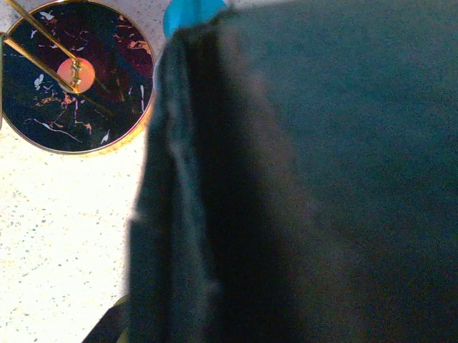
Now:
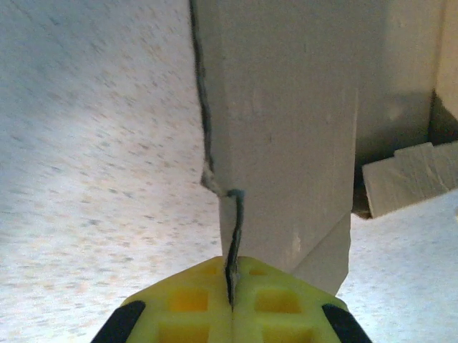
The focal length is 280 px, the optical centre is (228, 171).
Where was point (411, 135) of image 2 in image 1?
out of view
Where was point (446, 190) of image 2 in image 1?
out of view
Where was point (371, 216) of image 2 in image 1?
out of view
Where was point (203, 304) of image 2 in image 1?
on the gripper
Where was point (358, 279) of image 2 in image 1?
out of view
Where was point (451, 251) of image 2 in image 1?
out of view
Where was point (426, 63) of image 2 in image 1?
out of view
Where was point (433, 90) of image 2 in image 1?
out of view
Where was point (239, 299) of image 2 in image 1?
on the gripper
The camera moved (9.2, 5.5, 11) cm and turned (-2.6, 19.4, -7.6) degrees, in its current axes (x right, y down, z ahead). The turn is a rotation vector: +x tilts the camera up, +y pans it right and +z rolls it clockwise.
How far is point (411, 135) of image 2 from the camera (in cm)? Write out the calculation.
In image 1: out of view, so can't triangulate
Depth by eye ≈ 32.0 cm
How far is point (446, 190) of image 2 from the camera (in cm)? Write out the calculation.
In image 1: out of view, so can't triangulate
Depth by eye ≈ 27.3 cm
